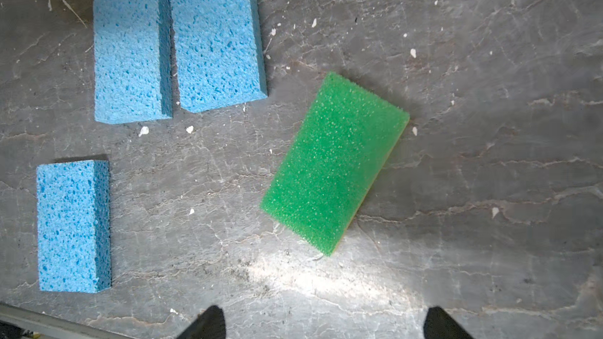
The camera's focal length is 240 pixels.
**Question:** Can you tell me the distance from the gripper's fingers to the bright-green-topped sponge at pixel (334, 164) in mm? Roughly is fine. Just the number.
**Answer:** 105

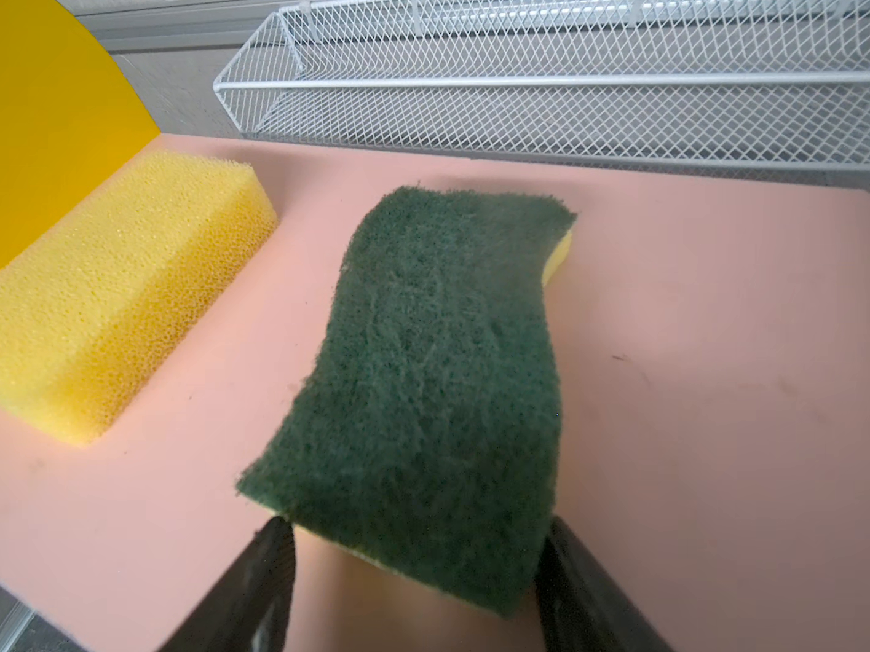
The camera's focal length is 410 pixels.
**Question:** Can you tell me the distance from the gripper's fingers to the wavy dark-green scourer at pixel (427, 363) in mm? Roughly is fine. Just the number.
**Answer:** 37

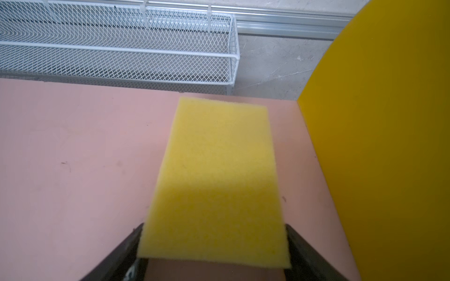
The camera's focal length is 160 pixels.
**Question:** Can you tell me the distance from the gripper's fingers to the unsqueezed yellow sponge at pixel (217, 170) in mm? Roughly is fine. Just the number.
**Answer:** 35

